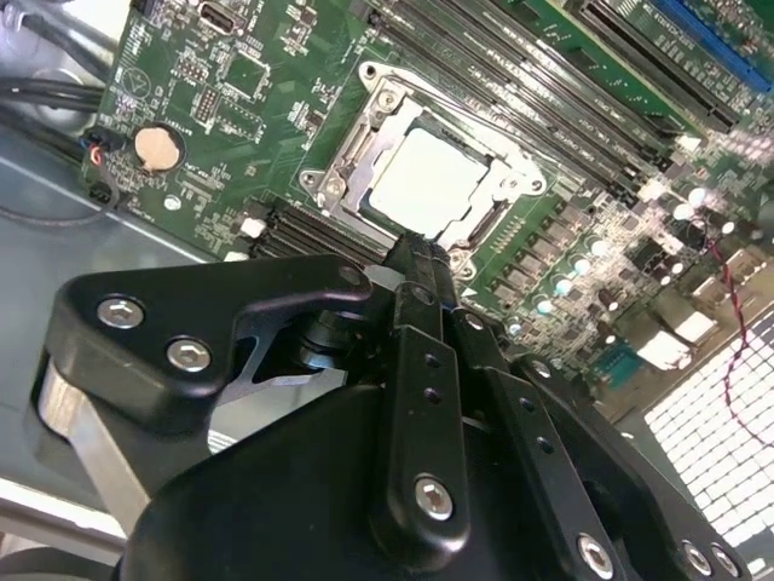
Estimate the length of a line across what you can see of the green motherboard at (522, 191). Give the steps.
True size ≈ 31.3 cm
Opposite edges: (126, 191), (764, 191)
Size in the image = 764 - 126 = 638 px
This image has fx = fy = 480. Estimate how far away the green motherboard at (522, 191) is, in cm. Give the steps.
Depth = focal length × true size / size in the image = 480 × 31.3 / 638 = 23.5 cm
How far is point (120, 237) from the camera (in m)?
0.226
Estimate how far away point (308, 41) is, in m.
0.201
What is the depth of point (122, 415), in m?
0.067
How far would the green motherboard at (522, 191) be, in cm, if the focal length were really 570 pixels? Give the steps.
Depth = focal length × true size / size in the image = 570 × 31.3 / 638 = 28.0 cm
